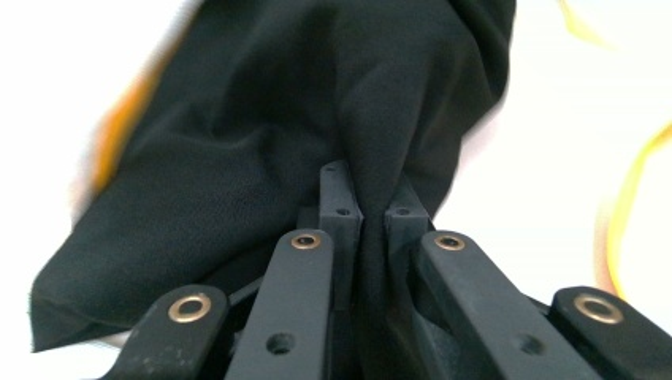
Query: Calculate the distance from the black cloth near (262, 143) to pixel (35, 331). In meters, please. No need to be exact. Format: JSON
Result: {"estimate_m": 0.09}
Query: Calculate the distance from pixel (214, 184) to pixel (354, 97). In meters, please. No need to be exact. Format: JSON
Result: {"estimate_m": 0.05}
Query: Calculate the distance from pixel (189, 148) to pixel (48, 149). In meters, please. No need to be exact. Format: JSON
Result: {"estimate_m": 0.08}
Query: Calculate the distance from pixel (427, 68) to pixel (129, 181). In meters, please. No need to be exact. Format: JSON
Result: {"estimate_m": 0.11}
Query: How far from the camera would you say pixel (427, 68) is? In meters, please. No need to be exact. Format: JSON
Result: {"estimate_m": 0.10}
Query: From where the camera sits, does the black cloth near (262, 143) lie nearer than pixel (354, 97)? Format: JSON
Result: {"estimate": false}
